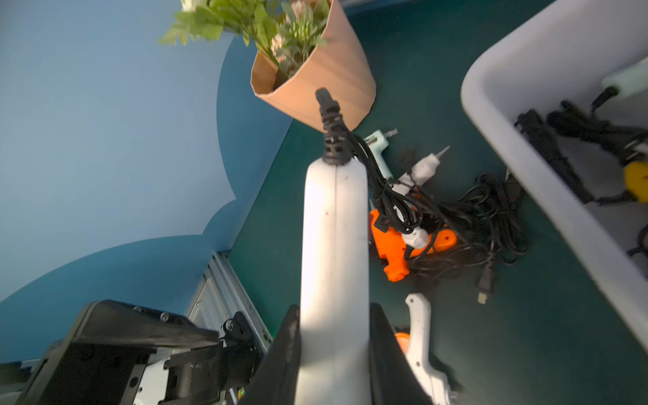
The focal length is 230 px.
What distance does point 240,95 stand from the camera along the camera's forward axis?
569 millimetres

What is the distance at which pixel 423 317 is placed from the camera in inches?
10.99

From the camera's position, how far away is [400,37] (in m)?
0.466

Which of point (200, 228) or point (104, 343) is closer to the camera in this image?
point (104, 343)

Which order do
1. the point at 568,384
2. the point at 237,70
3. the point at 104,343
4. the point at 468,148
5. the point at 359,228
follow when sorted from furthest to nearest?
the point at 237,70, the point at 468,148, the point at 568,384, the point at 104,343, the point at 359,228

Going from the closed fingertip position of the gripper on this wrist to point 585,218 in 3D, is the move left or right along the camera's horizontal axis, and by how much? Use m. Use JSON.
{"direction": "right", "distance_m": 0.172}

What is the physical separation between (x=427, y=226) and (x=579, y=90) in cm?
20.8

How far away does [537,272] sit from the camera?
243 millimetres

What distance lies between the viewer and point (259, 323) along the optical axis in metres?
0.085

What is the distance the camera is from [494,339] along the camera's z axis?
248 millimetres

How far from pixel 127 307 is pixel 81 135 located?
47.3cm

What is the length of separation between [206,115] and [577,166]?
0.648 meters

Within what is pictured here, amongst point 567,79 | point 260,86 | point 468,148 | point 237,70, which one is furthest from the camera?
point 237,70

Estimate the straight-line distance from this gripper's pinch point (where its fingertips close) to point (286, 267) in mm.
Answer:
407

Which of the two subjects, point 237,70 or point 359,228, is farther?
point 237,70

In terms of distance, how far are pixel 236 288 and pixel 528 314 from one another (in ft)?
1.783

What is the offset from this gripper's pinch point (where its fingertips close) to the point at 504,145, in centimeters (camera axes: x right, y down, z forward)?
(15.1, -8.7, 9.6)

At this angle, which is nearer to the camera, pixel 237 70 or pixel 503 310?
pixel 503 310

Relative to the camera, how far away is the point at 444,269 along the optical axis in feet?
0.967

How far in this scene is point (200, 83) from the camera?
0.515 m

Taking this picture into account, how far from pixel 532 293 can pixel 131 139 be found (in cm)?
70.2

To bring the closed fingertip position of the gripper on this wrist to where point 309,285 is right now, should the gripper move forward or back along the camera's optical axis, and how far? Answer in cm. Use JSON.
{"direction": "back", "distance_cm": 1.9}

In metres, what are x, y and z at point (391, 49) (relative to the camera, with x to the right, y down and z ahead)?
(0.139, -0.274, 0.471)

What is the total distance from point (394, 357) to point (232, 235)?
2.268 ft

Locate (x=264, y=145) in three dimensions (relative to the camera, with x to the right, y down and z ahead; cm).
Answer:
(-17.0, -12.3, 64.7)

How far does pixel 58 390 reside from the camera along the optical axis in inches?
4.59

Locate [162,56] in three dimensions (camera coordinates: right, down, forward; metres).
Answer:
(-0.331, -0.258, 0.464)
